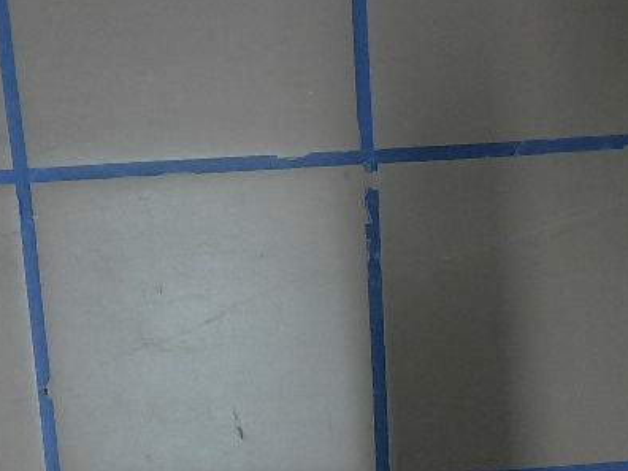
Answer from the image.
The spot at [221, 21] appears at a camera distance of 19 inches.
The spot at [237, 298] appears at a camera distance of 20 inches.
The depth of the spot at [179, 452] is 21 inches.
The range from the camera to the spot at [481, 454] is 21 inches.
